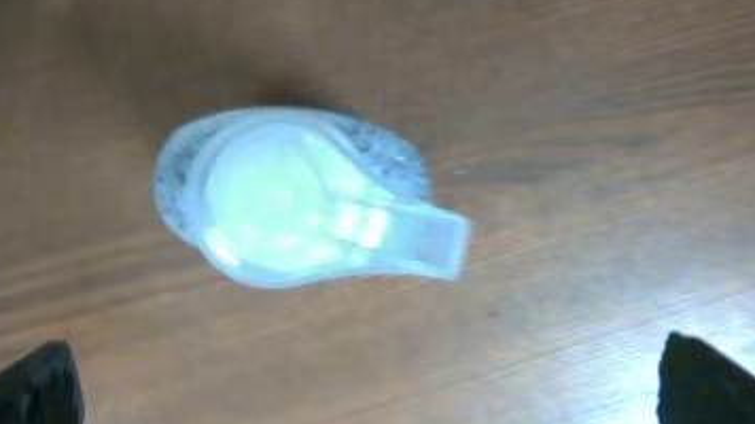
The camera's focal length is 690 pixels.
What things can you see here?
A pale bluish plastic-looking object with a rounded body and a flat tab, a wood-grain surface, and two dark gripper tips at the lower corners.
I want to know how far the point near (289, 193) is from the camera. Report lengths in metres.
0.189
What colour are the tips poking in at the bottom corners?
They are black or very dark.
Is the point near (289, 193) right of the gripper or left of it?
left
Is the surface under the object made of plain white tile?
No, it looks like brown wood.
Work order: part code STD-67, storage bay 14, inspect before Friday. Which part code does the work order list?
STD-67
